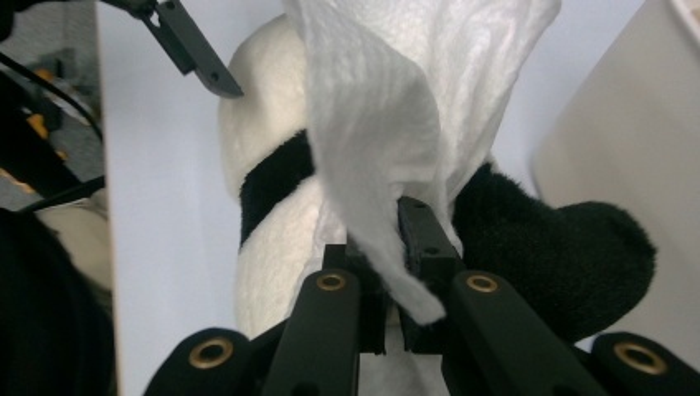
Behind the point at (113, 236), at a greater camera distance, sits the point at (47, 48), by 102.0 cm.
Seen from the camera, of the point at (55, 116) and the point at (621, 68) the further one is the point at (55, 116).
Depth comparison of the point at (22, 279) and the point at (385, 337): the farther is the point at (22, 279).
